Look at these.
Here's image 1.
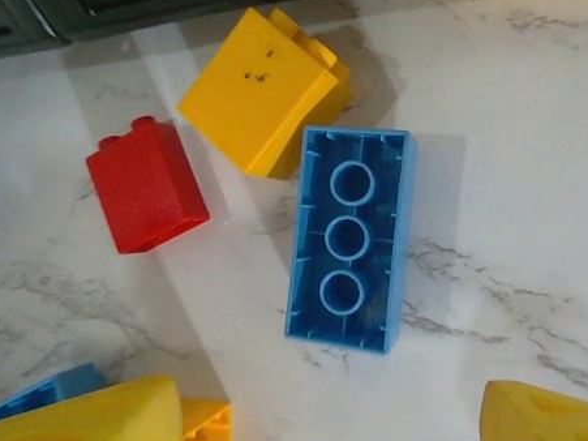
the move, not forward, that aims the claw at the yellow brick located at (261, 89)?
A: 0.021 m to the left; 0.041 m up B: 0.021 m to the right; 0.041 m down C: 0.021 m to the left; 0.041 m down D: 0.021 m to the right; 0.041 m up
A
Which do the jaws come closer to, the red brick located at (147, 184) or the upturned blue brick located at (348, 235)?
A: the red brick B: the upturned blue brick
B
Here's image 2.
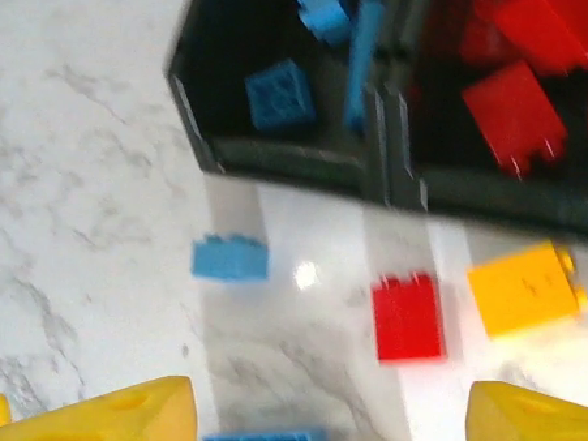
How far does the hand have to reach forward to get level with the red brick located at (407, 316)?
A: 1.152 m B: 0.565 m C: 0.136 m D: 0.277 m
C
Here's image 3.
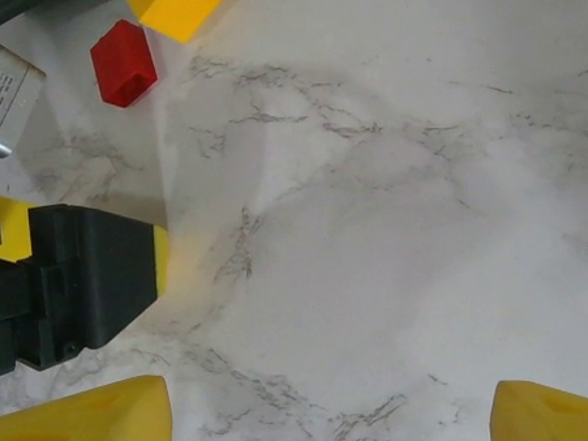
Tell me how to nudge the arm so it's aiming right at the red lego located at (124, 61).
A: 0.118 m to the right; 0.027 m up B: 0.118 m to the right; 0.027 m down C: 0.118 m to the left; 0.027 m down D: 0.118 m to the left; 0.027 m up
D
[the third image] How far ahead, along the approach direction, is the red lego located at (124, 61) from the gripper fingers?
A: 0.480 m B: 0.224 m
B
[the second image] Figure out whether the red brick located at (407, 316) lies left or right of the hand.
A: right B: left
A
